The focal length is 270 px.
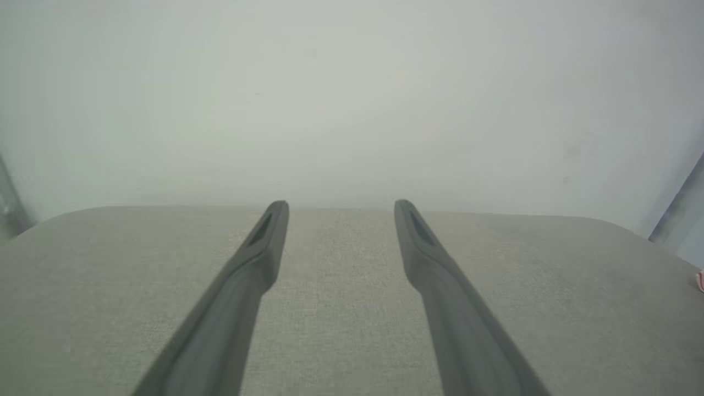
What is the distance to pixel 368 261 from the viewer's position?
0.34 metres

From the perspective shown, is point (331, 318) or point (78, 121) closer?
point (331, 318)

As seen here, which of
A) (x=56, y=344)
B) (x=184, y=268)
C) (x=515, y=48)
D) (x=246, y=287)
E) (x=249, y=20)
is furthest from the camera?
(x=515, y=48)

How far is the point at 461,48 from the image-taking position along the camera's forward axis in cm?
57.6

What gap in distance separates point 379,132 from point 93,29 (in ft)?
1.93

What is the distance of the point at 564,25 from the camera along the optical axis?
583mm

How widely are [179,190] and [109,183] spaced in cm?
15.5

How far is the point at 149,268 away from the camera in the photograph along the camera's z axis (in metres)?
0.30

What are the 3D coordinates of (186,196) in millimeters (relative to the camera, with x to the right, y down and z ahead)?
(-393, 17, 639)

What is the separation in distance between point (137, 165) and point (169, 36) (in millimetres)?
289

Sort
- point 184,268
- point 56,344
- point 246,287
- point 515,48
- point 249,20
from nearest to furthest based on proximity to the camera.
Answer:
point 246,287 < point 56,344 < point 184,268 < point 249,20 < point 515,48

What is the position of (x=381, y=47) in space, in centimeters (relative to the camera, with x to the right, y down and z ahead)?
(6.2, -29.2, 55.3)

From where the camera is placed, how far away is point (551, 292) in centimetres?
32.5

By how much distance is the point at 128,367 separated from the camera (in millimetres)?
199

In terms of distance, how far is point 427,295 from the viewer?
73mm

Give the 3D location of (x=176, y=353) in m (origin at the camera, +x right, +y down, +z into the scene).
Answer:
(-0.037, 0.035, 0.056)

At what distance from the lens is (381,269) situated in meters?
0.33

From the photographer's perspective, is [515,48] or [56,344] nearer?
[56,344]

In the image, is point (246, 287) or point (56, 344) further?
point (56, 344)

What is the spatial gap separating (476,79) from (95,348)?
2.421 ft

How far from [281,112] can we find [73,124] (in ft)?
1.42

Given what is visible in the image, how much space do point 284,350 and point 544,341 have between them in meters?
0.25

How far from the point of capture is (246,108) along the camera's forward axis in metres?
0.57
